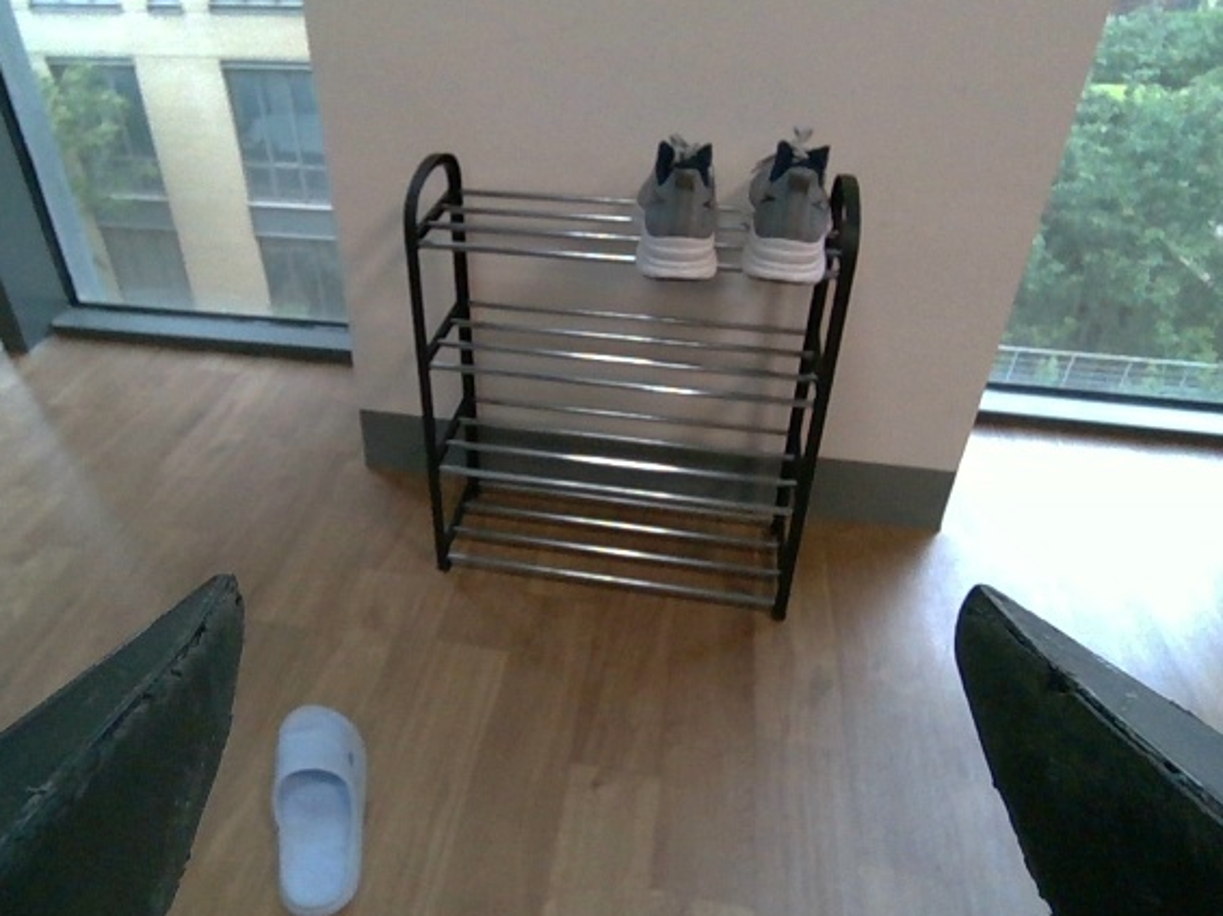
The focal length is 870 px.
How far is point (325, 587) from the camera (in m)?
1.154
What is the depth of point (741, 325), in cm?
113.0
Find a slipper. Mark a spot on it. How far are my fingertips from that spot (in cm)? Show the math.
Where the fingertips would meet: at (598, 607), depth ~ 10.0 cm
Slipper: at (319, 804), depth ~ 87.3 cm
Ahead = object depth - fingertip depth = 87.3 - 10.0 = 77.3 cm
Right of the fingertips ~ -22.3 cm
Down from the fingertips ~ 37.6 cm
Total distance = sqrt(ahead**2 + right**2 + down**2) = sqrt(77.3**2 + (-22.3)**2 + 37.6**2) = 88.8 cm
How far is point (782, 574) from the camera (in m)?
1.070
